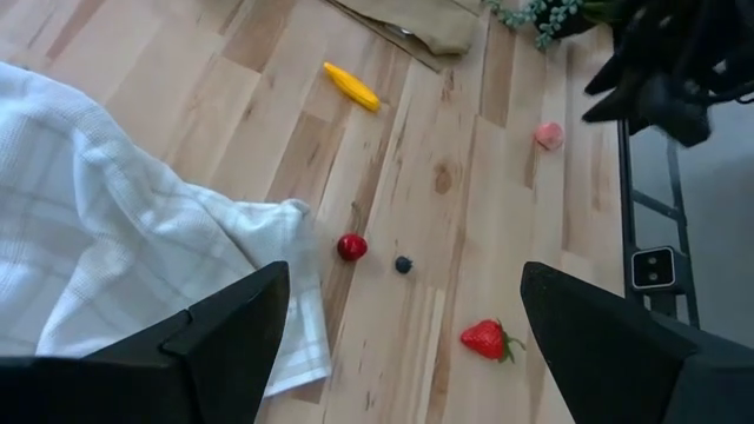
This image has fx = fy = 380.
The axial distance from the jaws to the black ball is 199 mm.
